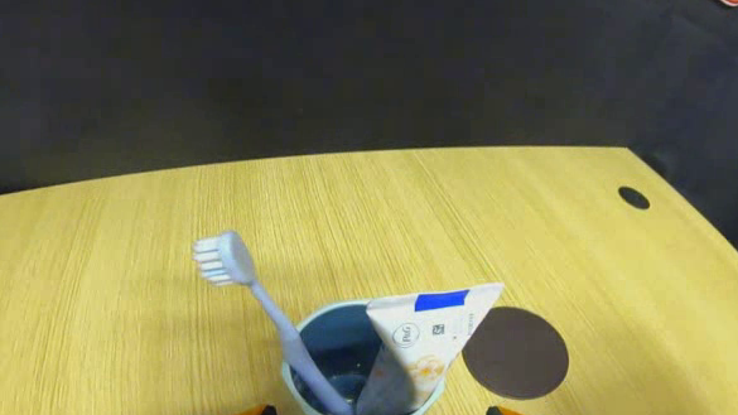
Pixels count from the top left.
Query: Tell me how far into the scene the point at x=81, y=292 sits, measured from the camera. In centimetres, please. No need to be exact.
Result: 29 centimeters.
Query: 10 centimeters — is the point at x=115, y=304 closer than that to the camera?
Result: Nope.
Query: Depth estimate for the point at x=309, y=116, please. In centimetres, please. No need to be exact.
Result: 44 centimeters.
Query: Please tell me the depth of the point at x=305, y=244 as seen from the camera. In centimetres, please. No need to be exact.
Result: 39 centimeters.
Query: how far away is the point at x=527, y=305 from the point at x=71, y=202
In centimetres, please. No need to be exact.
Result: 51 centimeters.
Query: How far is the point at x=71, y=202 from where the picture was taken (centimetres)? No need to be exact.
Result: 38 centimeters.
